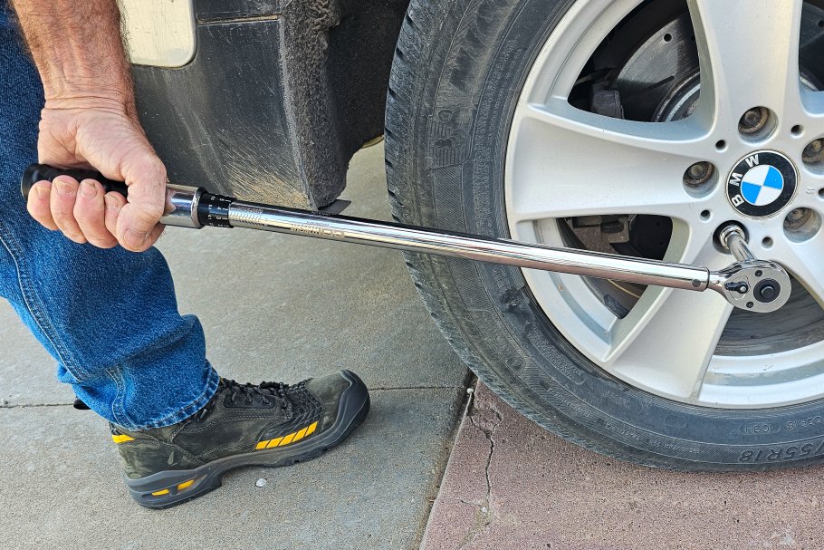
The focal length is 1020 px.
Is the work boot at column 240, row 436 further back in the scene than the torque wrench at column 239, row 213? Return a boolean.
true
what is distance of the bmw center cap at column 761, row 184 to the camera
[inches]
35.7 inches
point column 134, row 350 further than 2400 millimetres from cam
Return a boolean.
false
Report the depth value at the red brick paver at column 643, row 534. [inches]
37.9 inches
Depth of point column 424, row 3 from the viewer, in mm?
837 millimetres
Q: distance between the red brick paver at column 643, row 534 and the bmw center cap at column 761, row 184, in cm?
34.3 centimetres
